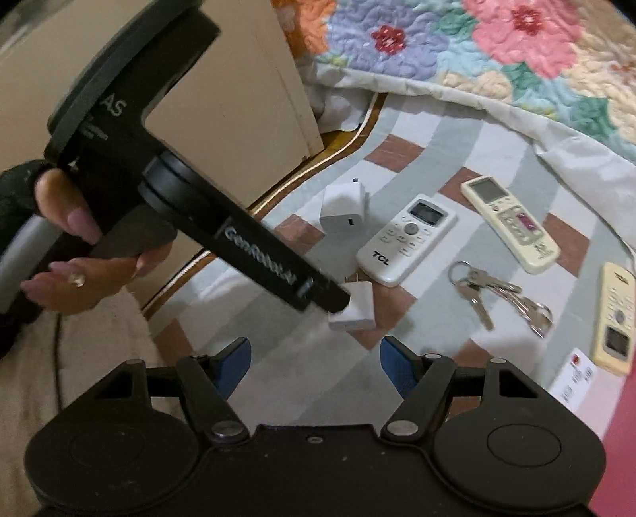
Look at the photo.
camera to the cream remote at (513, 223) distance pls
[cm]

26.7 cm, roughly.

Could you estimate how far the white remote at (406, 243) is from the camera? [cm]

29.6 cm from the camera.

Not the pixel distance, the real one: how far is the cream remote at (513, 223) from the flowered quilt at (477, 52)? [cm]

Just about 22.7 cm.

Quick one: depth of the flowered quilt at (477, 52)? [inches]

The camera is 9.9 in from the flowered quilt at (477, 52).

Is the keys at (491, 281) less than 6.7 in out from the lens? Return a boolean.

False

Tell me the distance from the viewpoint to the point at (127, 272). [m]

Maybe 0.128 m.

